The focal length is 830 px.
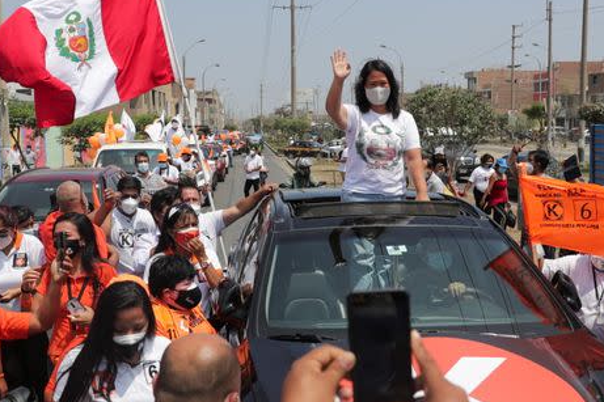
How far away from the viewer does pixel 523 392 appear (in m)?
3.44

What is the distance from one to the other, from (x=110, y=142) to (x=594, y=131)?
41.2 ft

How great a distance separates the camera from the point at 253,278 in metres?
4.51

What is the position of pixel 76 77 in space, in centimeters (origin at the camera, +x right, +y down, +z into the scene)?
(-194, -106, 718)

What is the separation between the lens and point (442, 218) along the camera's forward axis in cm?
492

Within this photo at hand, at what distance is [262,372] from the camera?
3.67 meters

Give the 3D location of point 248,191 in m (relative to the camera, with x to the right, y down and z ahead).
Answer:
(-1.45, -0.25, 22.54)

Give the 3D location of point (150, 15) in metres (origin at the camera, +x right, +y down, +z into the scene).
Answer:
(-1.33, -1.63, 7.34)

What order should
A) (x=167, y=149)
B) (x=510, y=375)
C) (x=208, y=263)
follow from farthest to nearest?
(x=167, y=149)
(x=208, y=263)
(x=510, y=375)

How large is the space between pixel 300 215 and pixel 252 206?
4.89ft

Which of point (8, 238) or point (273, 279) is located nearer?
point (273, 279)

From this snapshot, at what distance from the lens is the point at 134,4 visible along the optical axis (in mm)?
7311

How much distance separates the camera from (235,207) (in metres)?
6.43

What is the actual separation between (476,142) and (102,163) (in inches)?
691

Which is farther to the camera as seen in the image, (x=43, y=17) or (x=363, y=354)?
(x=43, y=17)

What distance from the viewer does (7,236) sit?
6.19 metres

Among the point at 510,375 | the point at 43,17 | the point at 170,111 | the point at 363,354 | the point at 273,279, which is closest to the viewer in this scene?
the point at 363,354

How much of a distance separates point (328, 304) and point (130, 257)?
3.15m

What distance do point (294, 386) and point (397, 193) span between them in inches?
190

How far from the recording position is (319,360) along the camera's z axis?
1407 mm

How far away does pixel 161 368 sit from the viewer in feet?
6.42

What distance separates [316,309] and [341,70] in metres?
2.12

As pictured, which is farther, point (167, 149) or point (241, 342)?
point (167, 149)
